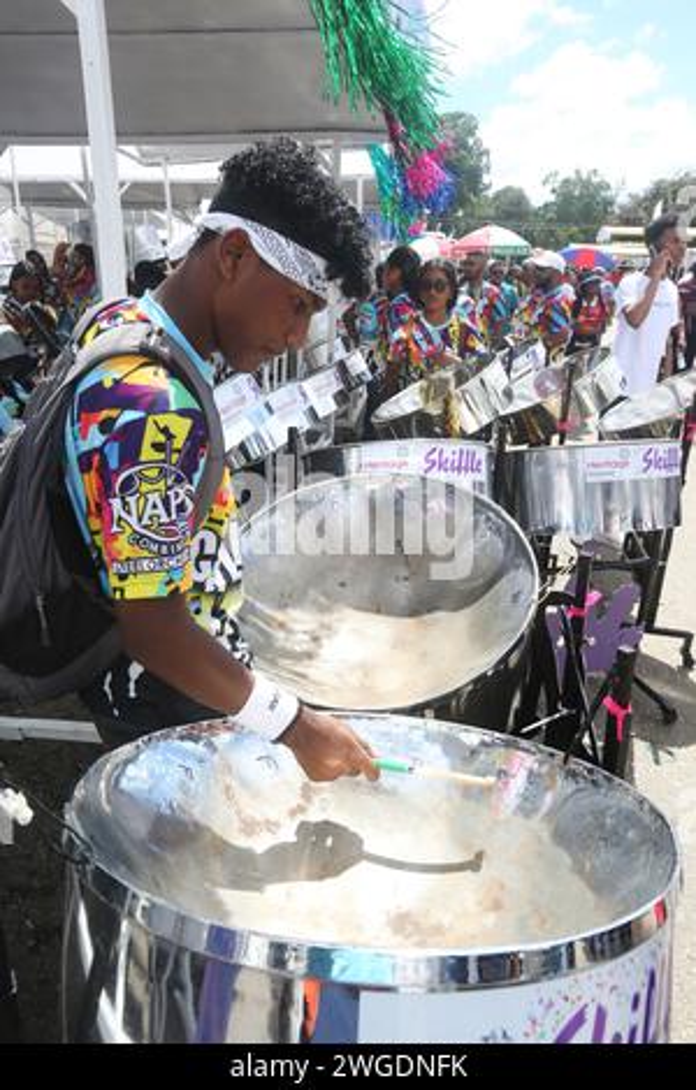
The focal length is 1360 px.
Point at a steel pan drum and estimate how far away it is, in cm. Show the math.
Pixel: (365, 898)
Opposite edges: (68, 889), (676, 903)
Apparent size = sqrt((676 - 68)**2 + (903 - 889)**2) = 608 px
Actual size ~ 61.4 cm
Distance = focal length * actual size / apparent size = 1360 * 61.4 / 608 = 137.3 cm
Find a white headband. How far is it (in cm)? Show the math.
Pixel: (265, 249)
Opposite edges: (196, 221), (328, 279)
Apparent size = sqrt((328 - 196)**2 + (279 - 221)**2) = 144 px
Actual size ~ 14.3 cm
Distance = focal length * actual size / apparent size = 1360 * 14.3 / 144 = 135.1 cm
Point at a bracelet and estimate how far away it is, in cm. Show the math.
Pixel: (267, 710)
Opposite edges: (251, 729), (284, 689)
Apparent size = sqrt((284 - 251)**2 + (729 - 689)**2) = 52 px
Actual size ~ 5.2 cm
Distance = focal length * actual size / apparent size = 1360 * 5.2 / 52 = 136.0 cm
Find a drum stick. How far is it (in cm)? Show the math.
Pixel: (432, 773)
Opposite edges: (377, 761), (495, 782)
Apparent size = sqrt((495 - 377)**2 + (782 - 761)**2) = 120 px
Actual size ~ 13.2 cm
Distance = focal length * actual size / apparent size = 1360 * 13.2 / 120 = 149.6 cm
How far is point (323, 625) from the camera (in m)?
2.113
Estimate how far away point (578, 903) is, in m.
1.375
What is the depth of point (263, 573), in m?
2.091
